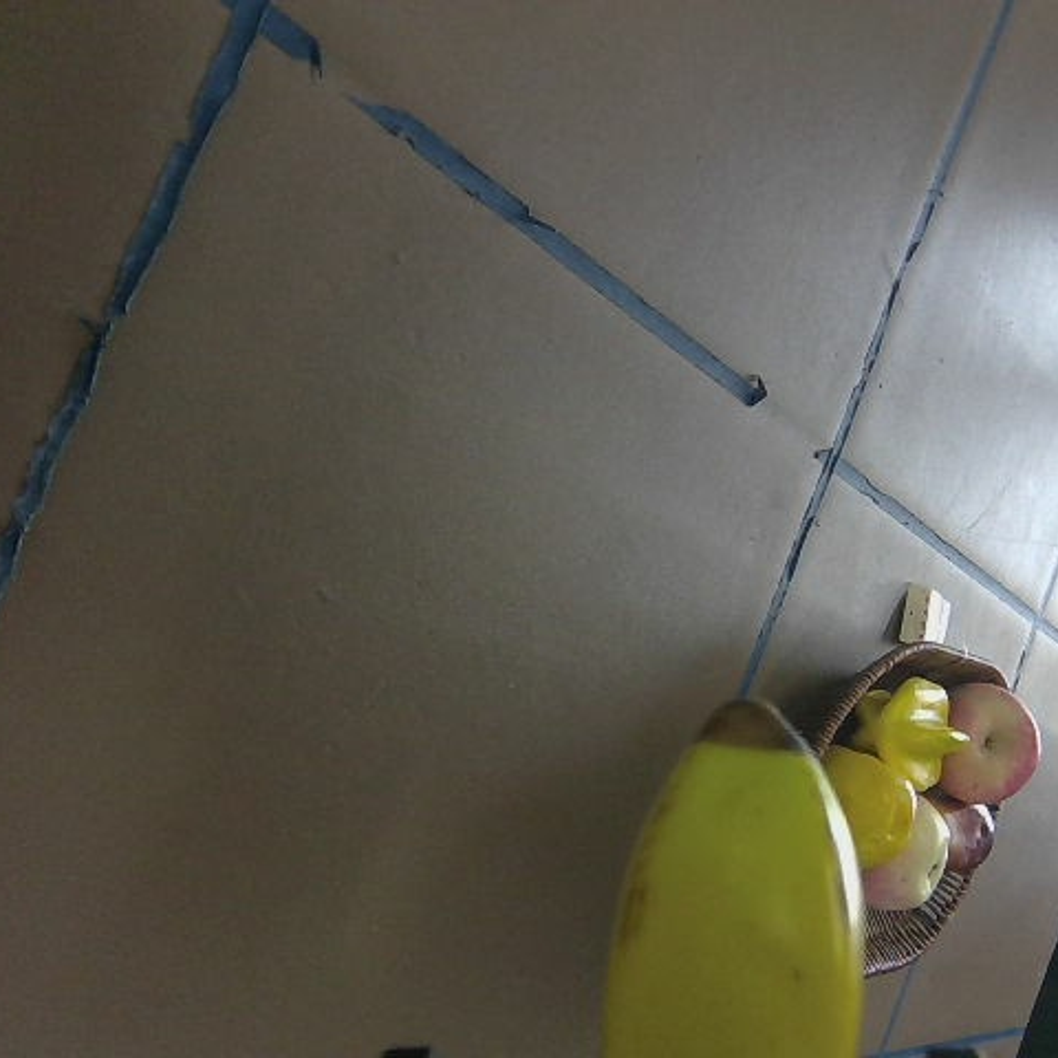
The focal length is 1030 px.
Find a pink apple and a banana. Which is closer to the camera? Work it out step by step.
Pink apple: at (997, 761), depth ≈ 69.6 cm
Banana: at (737, 942), depth ≈ 12.3 cm
Comparison: 12.3 < 69.6
Closer to the camera: banana
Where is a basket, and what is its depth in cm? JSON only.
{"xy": [900, 935], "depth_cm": 72.2}
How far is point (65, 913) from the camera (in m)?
0.334
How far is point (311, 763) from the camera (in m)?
0.390
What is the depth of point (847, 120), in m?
0.539
